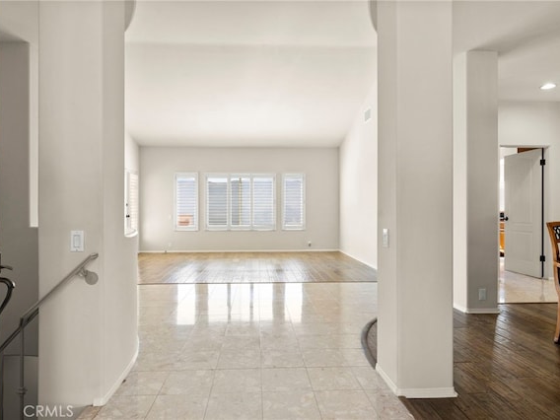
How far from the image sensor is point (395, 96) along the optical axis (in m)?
2.35

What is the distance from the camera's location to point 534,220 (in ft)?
20.7

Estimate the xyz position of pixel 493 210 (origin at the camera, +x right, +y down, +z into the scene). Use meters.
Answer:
(2.59, 0.01, 4.30)

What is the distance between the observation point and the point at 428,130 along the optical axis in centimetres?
235

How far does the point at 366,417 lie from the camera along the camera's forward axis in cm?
210

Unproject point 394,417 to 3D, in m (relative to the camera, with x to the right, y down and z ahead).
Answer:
(0.68, 1.23, 2.09)

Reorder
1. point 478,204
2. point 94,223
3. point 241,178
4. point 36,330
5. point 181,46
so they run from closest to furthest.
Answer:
point 94,223, point 36,330, point 478,204, point 181,46, point 241,178

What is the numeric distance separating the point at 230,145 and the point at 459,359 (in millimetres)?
8335

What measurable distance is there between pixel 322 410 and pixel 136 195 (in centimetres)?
878

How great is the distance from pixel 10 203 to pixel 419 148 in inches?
151

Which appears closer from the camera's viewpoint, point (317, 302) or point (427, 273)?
point (427, 273)

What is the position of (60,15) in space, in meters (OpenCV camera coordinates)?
(-1.41, -1.25, 2.20)

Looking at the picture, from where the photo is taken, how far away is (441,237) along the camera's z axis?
235 cm

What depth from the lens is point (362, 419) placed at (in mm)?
2080

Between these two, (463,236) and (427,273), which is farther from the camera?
(463,236)

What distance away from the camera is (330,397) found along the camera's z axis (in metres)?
2.32

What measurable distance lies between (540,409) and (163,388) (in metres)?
2.43

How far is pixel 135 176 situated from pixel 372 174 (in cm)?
633

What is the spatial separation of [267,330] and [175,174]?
747cm

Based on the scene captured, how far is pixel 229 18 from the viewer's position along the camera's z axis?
4568 mm

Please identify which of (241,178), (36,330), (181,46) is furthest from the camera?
(241,178)

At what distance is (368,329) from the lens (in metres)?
3.62
